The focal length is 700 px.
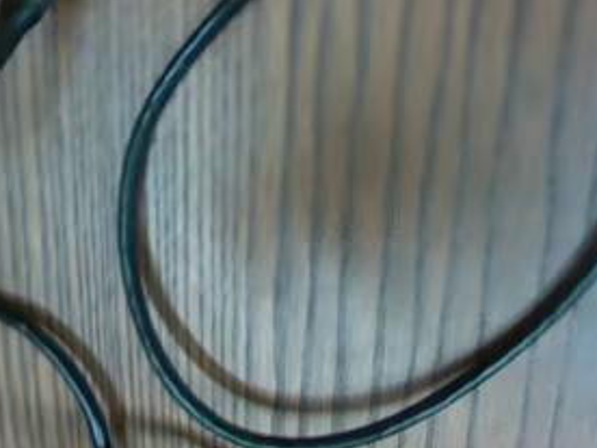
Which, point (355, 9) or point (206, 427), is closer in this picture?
point (355, 9)

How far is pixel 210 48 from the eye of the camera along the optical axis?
0.557ft

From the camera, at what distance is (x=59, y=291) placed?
188mm

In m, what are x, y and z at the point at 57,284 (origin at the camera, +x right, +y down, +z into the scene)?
(-0.066, 0.017, 0.187)

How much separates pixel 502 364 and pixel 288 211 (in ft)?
0.220

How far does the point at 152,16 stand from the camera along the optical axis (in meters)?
0.169

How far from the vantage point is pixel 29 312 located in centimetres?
19.0

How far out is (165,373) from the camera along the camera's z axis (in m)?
0.190

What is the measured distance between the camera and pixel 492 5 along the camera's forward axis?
0.165 metres

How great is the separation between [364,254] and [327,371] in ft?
0.111

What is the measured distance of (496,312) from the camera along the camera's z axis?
7.15 inches

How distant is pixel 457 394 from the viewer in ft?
0.609

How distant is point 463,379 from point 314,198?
61 mm

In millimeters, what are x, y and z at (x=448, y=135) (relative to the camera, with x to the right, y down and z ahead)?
(35, -21, 172)

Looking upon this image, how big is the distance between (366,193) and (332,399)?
0.187 feet

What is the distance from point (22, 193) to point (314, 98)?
0.266 ft

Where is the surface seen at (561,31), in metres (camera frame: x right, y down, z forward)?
(0.058, -0.043, 0.165)

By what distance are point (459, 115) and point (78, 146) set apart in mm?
95

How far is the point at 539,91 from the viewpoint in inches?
6.63

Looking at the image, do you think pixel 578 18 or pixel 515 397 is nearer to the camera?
pixel 578 18
